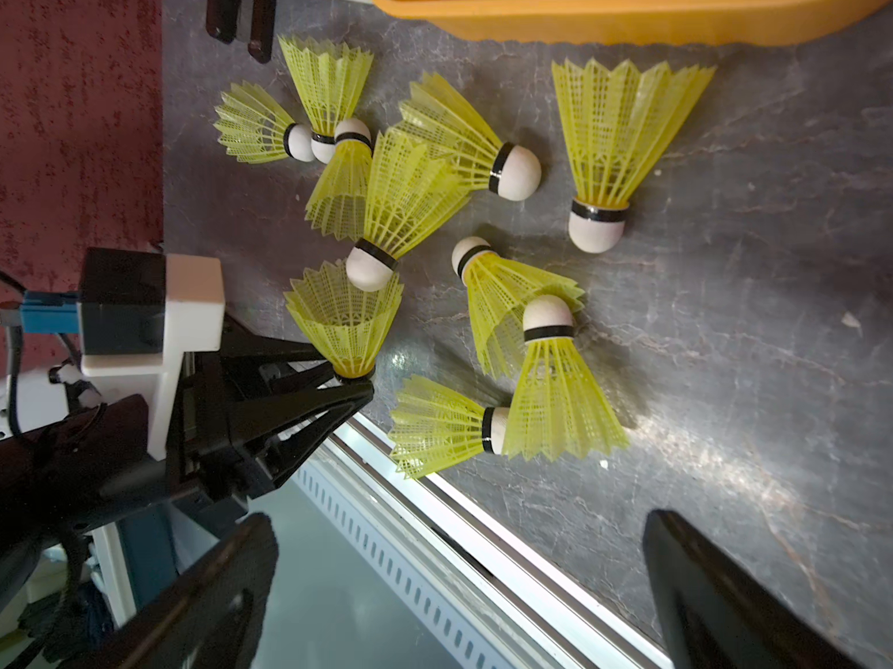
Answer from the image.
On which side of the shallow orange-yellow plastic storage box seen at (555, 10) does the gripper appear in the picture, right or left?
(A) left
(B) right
(A)
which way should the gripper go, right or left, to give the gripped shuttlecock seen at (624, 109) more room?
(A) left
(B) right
(A)
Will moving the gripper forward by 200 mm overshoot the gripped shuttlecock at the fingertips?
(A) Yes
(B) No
(A)
